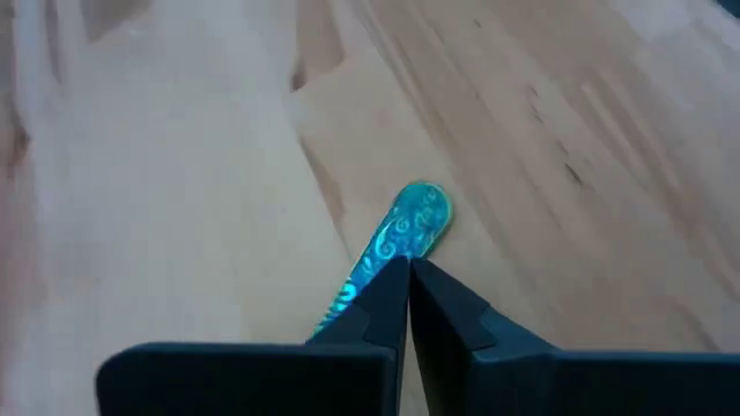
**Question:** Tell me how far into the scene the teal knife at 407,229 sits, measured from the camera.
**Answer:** 4.8 in from the camera.

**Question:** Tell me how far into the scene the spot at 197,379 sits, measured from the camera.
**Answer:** 1.4 in from the camera.

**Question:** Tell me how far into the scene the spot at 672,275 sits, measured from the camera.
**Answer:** 4.0 in from the camera.

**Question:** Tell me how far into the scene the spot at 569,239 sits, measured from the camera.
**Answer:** 4.4 in from the camera.

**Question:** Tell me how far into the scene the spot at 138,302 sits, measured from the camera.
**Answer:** 6.0 in from the camera.

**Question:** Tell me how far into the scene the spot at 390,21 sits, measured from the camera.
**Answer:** 6.1 in from the camera.

